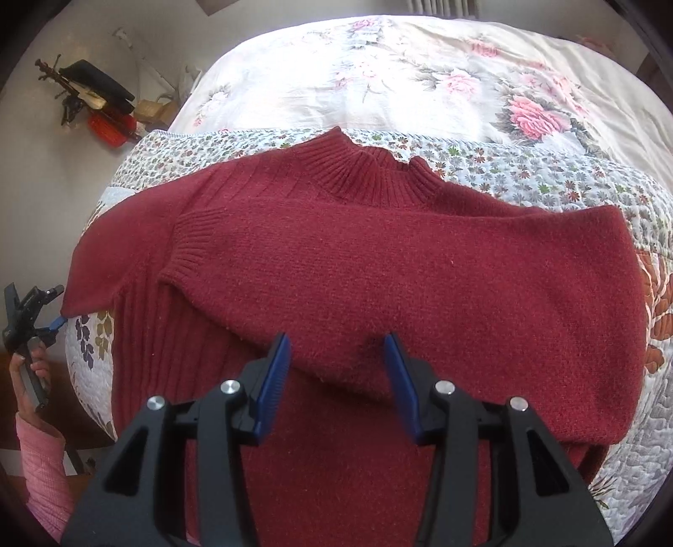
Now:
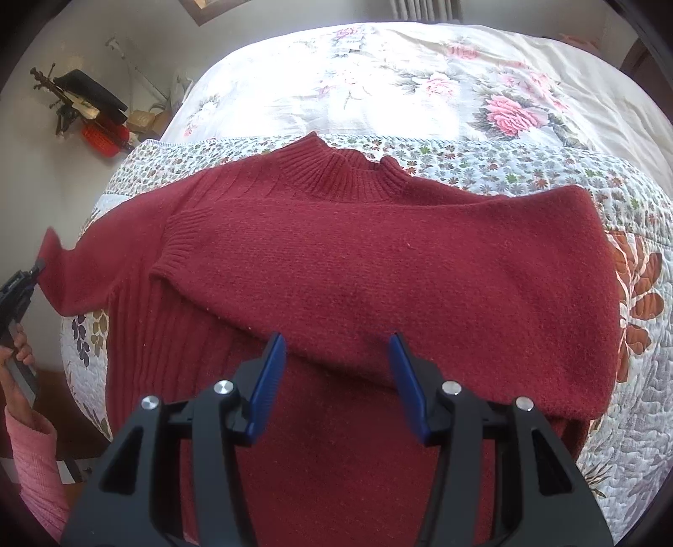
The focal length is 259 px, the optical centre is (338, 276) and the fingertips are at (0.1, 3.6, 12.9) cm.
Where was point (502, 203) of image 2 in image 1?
[542, 218]
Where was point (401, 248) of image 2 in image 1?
[443, 265]
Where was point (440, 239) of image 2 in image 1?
[483, 256]
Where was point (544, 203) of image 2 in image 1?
[583, 222]
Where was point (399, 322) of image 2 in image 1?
[446, 351]
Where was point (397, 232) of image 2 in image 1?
[437, 246]
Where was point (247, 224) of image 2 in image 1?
[270, 229]
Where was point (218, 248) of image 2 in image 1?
[237, 256]
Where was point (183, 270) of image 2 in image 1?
[196, 278]
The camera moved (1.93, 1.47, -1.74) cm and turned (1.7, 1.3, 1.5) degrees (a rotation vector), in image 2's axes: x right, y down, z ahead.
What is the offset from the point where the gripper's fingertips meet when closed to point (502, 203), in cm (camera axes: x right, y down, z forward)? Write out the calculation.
In image 1: (542, 218)
Lens distortion: too large to triangulate
Depth ≈ 16.3 cm
Right of the camera ≈ 12.6 cm
Down from the camera ≈ -5.7 cm
Offset = (right, down, depth) - fingertips = (12.6, -5.7, 16.3) - (0.1, 3.6, 12.9) = (12.5, -9.3, 3.4) cm
Is that point where the fingertips would close? no
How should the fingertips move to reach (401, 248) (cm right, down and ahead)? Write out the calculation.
In image 1: (443, 265)
Lens distortion: too large to triangulate
Depth ≈ 16.6 cm
Right of the camera = (x - centre x) * depth / focal length = (401 - 338) * 16.6 / 259 = 4.0 cm
Down from the camera = (y - centre y) * depth / focal length = (248 - 276) * 16.6 / 259 = -1.8 cm
Offset = (right, down, depth) - fingertips = (4.0, -1.8, 16.6) - (0.1, 3.6, 12.9) = (3.9, -5.4, 3.7) cm
Is that point where the fingertips would close? no
